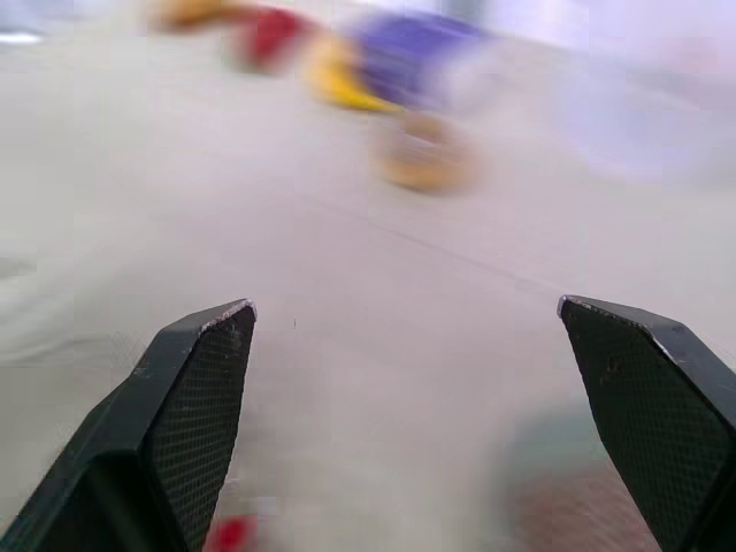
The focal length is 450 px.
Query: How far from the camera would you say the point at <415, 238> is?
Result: Close to 35.7 centimeters.
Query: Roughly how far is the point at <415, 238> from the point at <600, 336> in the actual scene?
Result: 27.4 centimeters or so.
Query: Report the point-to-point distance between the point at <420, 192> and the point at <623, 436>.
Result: About 32.7 centimeters.
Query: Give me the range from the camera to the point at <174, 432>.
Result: 6.2 centimeters, roughly.
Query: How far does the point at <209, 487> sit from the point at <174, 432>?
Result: approx 1.6 centimeters
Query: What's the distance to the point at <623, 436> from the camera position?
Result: I'd estimate 7.8 centimeters.
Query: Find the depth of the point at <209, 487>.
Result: Estimated at 7.2 centimeters.
